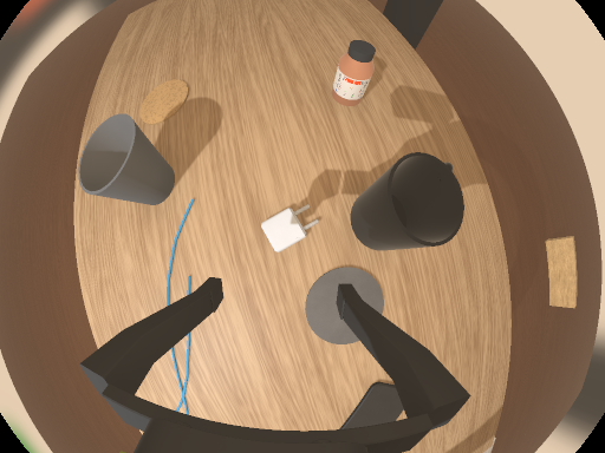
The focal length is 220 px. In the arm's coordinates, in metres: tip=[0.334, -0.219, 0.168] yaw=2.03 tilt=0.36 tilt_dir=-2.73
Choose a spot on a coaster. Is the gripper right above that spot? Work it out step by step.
Coaster: at (325, 303)
Where the gripper would land: (284, 275)
Gap right in the image ≈ 0.046 m
Gap up in the image ≈ -0.029 m
Image right, in the arm's axes = (cos(yaw), sin(yaw)) = (cos(2.03), sin(2.03)) = (-0.443, 0.896)
Image up, in the arm's axes = (-sin(yaw), cos(yaw)) = (-0.896, -0.443)
Move = gap right * image right + gap up * image up = 0.046 * (-0.443, 0.896) + (-0.029) * (-0.896, -0.443) = (0.006, 0.054) m
Target = tip + move = (0.334, -0.219) + (0.006, 0.054) = (0.340, -0.165) m
Distance to move = sqrt(0.006^2 + 0.054^2) = 0.054 m
Lined up (within 0.02 m)? 0.054 >= 0.02, so no
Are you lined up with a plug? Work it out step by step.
Plug: at (286, 228)
Where the gripper would land: (284, 275)
Gap right in the image ≈ 0.001 m
Gap up in the image ≈ 0.051 m
Image right, in the arm's axes = (cos(yaw), sin(yaw)) = (cos(2.03), sin(2.03)) = (-0.443, 0.896)
Image up, in the arm's axes = (-sin(yaw), cos(yaw)) = (-0.896, -0.443)
Move = gap right * image right + gap up * image up = 0.001 * (-0.443, 0.896) + 0.051 * (-0.896, -0.443) = (-0.046, -0.022) m
Target = tip + move = (0.334, -0.219) + (-0.046, -0.022) = (0.288, -0.241) m
Distance to move = sqrt((-0.046)^2 + (-0.022)^2) = 0.051 m
Lined up (within 0.02 m)? 0.051 >= 0.02, so no
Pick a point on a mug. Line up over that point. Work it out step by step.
Mug: at (415, 204)
Where the gripper would land: (284, 275)
Gap right in the image ≈ 0.141 m
Gap up in the image ≈ 0.081 m
Image right, in the arm's axes = (cos(yaw), sin(yaw)) = (cos(2.03), sin(2.03)) = (-0.443, 0.896)
Image up, in the arm's axes = (-sin(yaw), cos(yaw)) = (-0.896, -0.443)
Move = gap right * image right + gap up * image up = 0.141 * (-0.443, 0.896) + 0.081 * (-0.896, -0.443) = (-0.135, 0.090) m
Target = tip + move = (0.334, -0.219) + (-0.135, 0.090) = (0.199, -0.129) m
Distance to move = sqrt((-0.135)^2 + 0.090^2) = 0.162 m
Lined up before the move (within 0.02 m)? 0.162 >= 0.02, so no
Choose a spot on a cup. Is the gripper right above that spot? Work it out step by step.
Cup: at (136, 171)
Where the gripper would land: (284, 275)
Gap right in the image ≈ -0.140 m
Gap up in the image ≈ 0.088 m
Image right, in the arm's axes = (cos(yaw), sin(yaw)) = (cos(2.03), sin(2.03)) = (-0.443, 0.896)
Image up, in the arm's axes = (-sin(yaw), cos(yaw)) = (-0.896, -0.443)
Move = gap right * image right + gap up * image up = -0.140 * (-0.443, 0.896) + 0.088 * (-0.896, -0.443) = (-0.017, -0.164) m
Target = tip + move = (0.334, -0.219) + (-0.017, -0.164) = (0.317, -0.383) m
Distance to move = sqrt((-0.017)^2 + (-0.164)^2) = 0.165 m
Lined up (within 0.02 m)? 0.165 >= 0.02, so no
